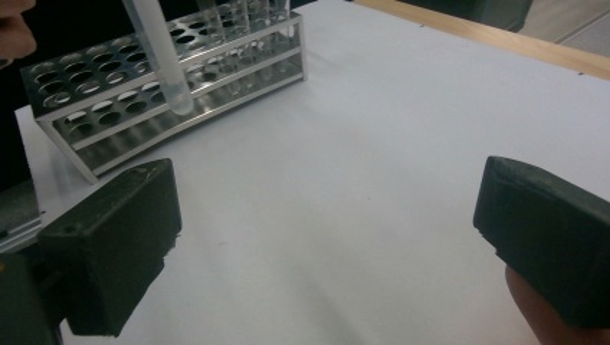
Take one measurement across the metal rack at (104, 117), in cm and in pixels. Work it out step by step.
Real size ≈ 24.0 cm
Opposite edges: (43, 130), (302, 47)
Size in the image = √((302 − 43)² + (130 − 47)²) = 272 px
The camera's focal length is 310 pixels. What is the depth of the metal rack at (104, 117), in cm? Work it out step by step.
Distance = focal length × real size / size in the image = 310 × 24.0 / 272 = 27.4 cm
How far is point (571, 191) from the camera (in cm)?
6.5
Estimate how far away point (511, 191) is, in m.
0.07
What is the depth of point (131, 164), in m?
0.29
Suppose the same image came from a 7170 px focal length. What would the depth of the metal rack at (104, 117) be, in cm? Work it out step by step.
Distance = focal length × real size / size in the image = 7170 × 24.0 / 272 = 632.6 cm
